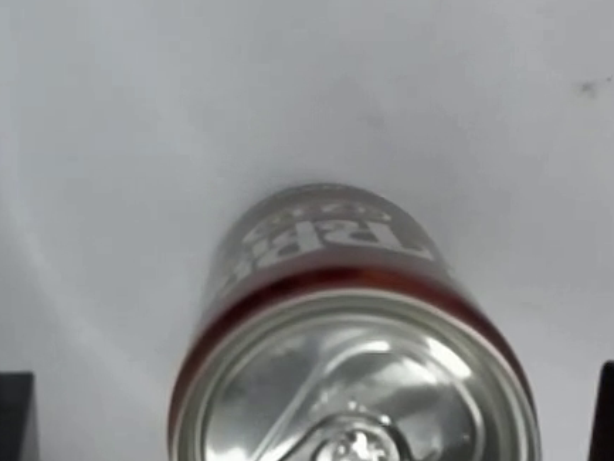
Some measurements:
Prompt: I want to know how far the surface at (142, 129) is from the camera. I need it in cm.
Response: 25.1

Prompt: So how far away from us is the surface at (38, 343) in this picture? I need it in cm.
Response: 25.3

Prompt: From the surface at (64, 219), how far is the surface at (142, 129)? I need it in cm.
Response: 2.9

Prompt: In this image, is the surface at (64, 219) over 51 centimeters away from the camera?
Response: no

